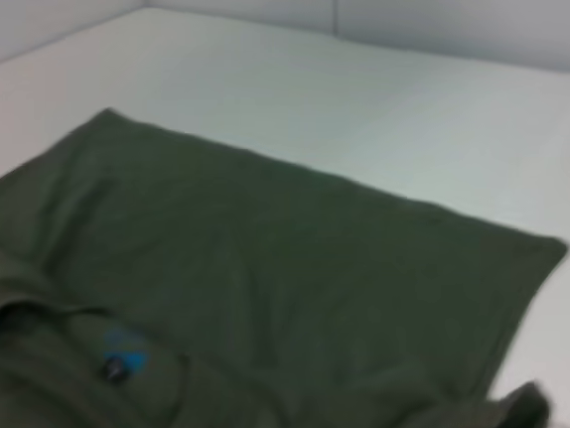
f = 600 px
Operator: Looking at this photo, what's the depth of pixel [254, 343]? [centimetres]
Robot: 42.2 cm
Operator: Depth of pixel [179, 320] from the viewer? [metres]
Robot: 0.446 m
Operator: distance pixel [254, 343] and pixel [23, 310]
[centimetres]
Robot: 17.2 cm
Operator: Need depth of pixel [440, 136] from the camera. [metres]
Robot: 0.677 m
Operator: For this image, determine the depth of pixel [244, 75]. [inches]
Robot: 33.9 in
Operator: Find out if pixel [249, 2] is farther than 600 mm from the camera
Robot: Yes
